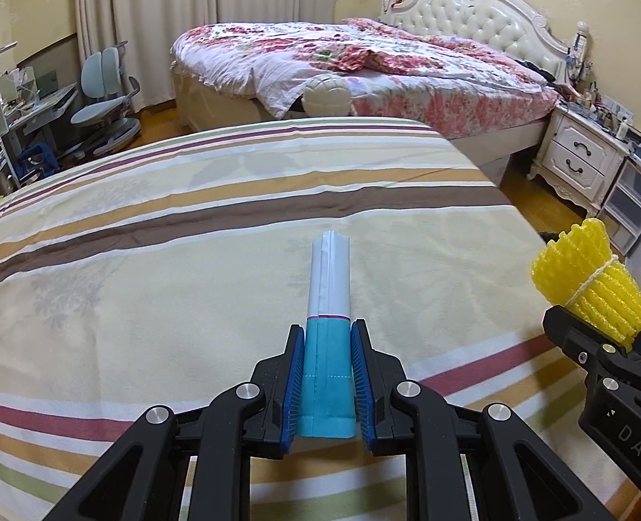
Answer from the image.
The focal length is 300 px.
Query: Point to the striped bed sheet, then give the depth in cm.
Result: 127,249, 18.3 centimetres
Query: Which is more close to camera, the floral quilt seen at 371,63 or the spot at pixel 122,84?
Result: the floral quilt seen at 371,63
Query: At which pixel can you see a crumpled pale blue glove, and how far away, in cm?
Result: This image doesn't seem to have a crumpled pale blue glove in it.
